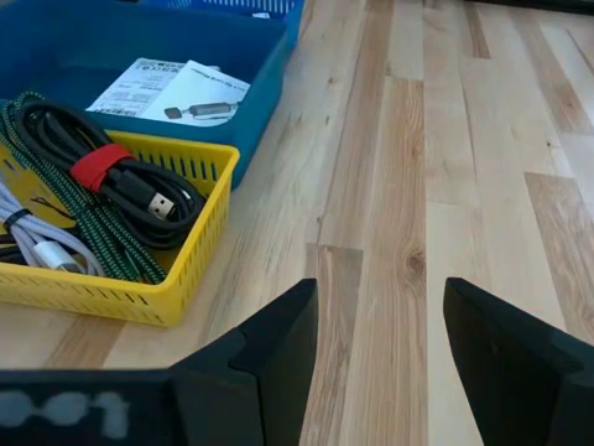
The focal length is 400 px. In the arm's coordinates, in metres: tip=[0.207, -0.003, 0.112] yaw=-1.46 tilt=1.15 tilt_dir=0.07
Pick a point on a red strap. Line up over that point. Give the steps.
Red strap: pixel (98, 166)
Where the gripper would land: below the picture
Gap right in the picture: about -0.148 m
Gap up in the picture: about 0.118 m
Picture right, in the arm's axes = (cos(yaw), sin(yaw)) = (cos(-1.46), sin(-1.46)) = (0.111, -0.994)
Picture up, in the arm's axes = (-sin(yaw), cos(yaw)) = (0.994, 0.111)
Move = gap right * picture right + gap up * picture up = -0.148 * (0.111, -0.994) + 0.118 * (0.994, 0.111) = (0.101, 0.160) m
Target = tip + move = (0.207, -0.003) + (0.101, 0.160) = (0.308, 0.157) m
Length of the move = sqrt(0.101^2 + 0.160^2) = 0.189 m
Already lined up (within 0.02 m)? 0.189 >= 0.02, so no
